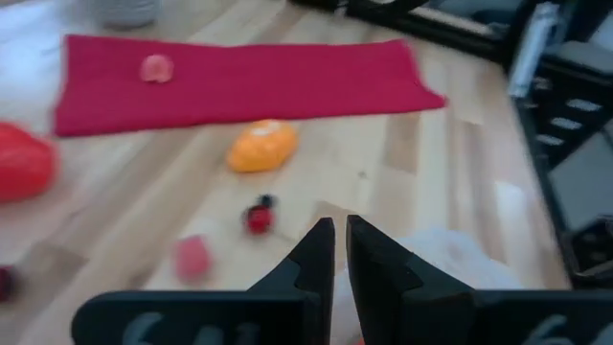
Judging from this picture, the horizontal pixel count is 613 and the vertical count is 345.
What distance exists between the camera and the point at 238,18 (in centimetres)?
48.8

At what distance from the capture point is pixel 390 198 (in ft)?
0.967

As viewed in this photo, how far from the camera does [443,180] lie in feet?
1.068

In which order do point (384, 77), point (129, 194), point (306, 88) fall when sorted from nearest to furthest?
point (129, 194), point (306, 88), point (384, 77)

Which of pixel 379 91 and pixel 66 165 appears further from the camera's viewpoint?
pixel 379 91

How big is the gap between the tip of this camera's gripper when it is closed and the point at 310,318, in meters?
0.074

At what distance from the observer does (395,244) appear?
80 mm

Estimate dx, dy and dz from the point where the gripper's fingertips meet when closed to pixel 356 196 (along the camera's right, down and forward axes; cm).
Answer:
(3.3, 0.1, 17.8)

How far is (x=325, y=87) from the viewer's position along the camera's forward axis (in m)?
0.392

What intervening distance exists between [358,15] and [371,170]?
38.9 centimetres

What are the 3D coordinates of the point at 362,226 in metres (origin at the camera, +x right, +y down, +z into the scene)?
(0.016, 0.016, 0.096)

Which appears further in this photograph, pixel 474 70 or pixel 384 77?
pixel 474 70

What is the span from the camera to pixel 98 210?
0.763 feet

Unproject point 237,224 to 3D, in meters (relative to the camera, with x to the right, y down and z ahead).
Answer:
(-0.058, 0.039, 0.246)

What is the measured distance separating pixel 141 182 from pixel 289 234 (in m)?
0.130

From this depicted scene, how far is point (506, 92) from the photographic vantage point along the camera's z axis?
0.493 m

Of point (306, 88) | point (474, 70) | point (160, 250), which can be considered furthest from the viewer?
point (474, 70)

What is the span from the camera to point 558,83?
21.85 inches

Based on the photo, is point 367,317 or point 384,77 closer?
point 367,317

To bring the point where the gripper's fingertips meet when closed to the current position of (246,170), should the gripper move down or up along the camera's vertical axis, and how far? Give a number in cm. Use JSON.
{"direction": "up", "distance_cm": 2.4}

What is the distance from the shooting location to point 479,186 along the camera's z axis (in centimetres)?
33.1

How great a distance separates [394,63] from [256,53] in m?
0.202

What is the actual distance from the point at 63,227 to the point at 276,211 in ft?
0.505

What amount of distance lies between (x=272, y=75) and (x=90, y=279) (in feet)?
0.946

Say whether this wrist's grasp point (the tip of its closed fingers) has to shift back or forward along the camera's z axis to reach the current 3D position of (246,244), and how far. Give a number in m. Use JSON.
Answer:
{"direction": "forward", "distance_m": 0.127}

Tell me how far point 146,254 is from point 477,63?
0.586m

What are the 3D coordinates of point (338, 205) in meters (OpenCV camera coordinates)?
(0.026, 0.027, 0.278)
